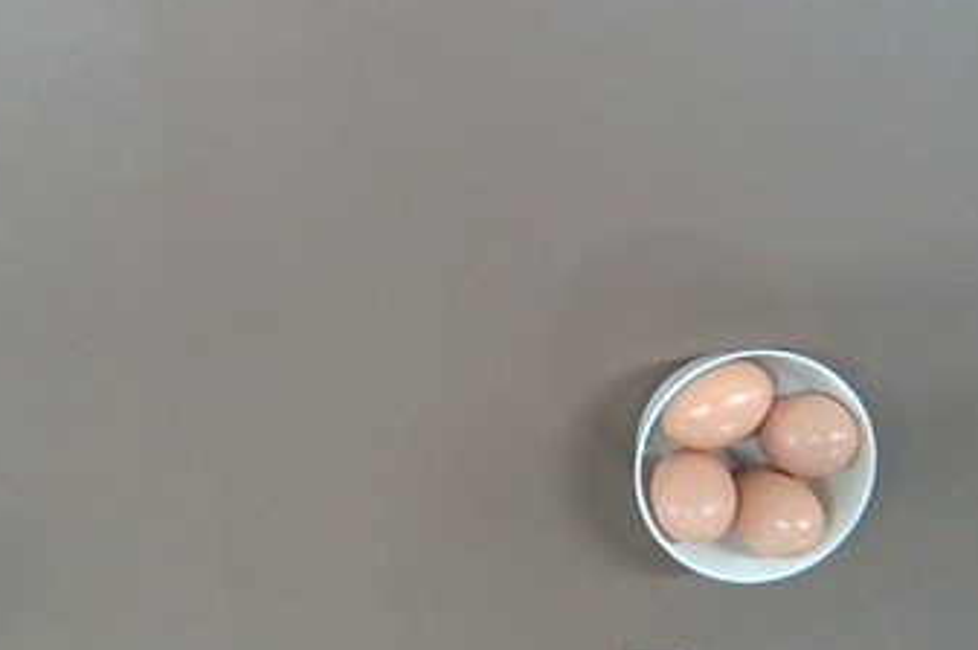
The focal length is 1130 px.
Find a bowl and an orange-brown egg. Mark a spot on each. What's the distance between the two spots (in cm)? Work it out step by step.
Bowl: at (845, 494), depth ≈ 55.4 cm
Orange-brown egg: at (724, 401), depth ≈ 54.8 cm
Offset across the image ≈ 7.8 cm
Depth offset = 55.4 − 54.8 = 0.6 cm
Straight-line distance = √(offset across the image² + depth offset²) = √(7.8² + 0.6²) = 7.8 cm
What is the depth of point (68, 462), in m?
0.586
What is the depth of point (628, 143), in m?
0.563
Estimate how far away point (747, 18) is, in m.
0.554
